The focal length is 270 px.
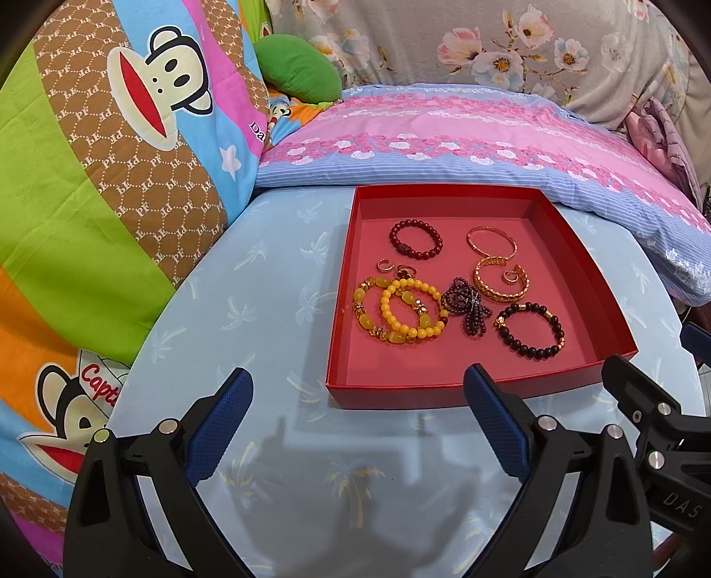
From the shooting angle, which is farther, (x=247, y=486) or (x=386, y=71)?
(x=386, y=71)

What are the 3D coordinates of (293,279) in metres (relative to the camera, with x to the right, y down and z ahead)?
(-0.066, -0.010, 0.290)

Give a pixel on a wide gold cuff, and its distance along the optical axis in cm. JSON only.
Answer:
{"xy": [500, 285], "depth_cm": 24.6}

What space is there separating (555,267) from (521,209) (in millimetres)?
96

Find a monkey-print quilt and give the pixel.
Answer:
(111, 156)

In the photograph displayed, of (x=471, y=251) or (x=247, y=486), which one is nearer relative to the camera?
(x=247, y=486)

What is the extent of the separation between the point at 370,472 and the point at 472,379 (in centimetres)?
11.3

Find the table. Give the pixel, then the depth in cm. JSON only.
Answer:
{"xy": [249, 312], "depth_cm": 26.5}

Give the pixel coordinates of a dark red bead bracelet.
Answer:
(416, 239)

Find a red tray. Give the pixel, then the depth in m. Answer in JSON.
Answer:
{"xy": [445, 396], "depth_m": 0.156}

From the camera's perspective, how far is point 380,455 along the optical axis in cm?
16.4

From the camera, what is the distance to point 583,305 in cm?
20.0

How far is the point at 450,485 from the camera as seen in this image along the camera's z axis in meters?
0.141

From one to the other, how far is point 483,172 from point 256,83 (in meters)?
0.528

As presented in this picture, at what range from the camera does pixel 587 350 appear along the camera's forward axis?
17.9 cm

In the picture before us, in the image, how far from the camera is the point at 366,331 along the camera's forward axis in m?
0.232

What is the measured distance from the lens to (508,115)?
598 mm

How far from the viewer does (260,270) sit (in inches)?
12.07

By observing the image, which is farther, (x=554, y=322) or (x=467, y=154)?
(x=467, y=154)

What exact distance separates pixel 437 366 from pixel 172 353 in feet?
0.841

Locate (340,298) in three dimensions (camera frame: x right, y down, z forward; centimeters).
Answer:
(-1.1, 0.7, 20.4)

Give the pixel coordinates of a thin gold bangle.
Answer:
(492, 241)

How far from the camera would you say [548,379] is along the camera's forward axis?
13.9cm
